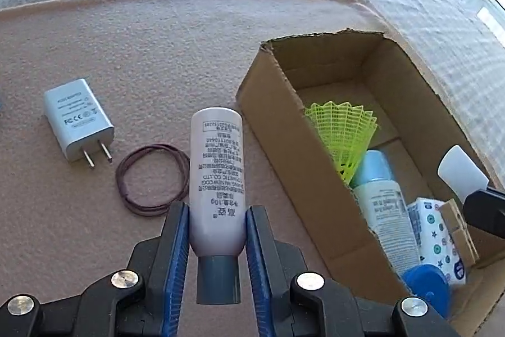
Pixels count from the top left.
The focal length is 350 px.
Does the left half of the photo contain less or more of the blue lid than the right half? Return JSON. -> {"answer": "less"}
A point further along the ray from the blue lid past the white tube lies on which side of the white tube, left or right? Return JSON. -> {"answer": "left"}
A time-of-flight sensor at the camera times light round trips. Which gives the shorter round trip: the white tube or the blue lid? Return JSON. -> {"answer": "the white tube"}
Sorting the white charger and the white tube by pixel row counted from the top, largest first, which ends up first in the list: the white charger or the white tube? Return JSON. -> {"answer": "the white tube"}
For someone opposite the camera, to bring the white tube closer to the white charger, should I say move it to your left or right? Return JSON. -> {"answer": "right"}
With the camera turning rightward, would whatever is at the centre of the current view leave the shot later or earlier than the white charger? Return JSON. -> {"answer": "later"}
